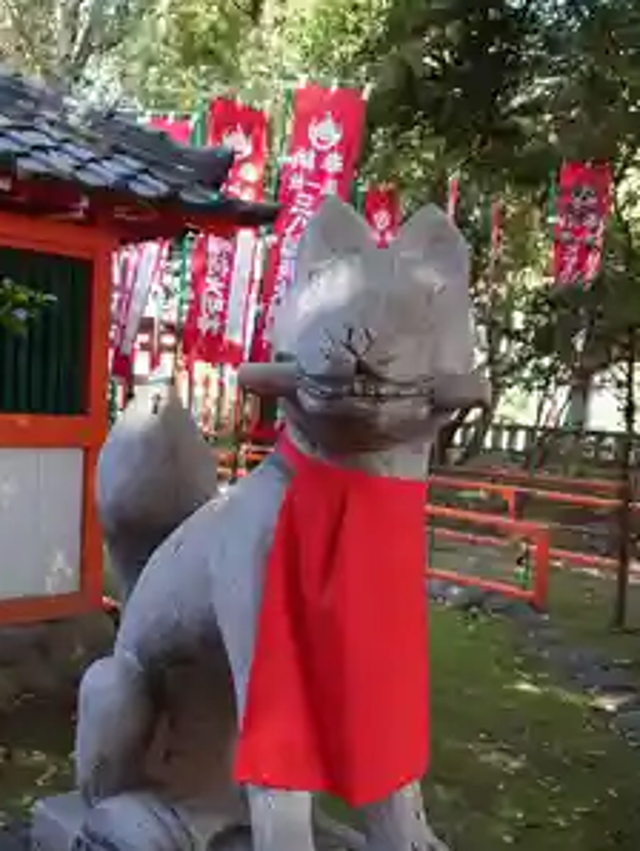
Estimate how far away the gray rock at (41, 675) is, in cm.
653.1
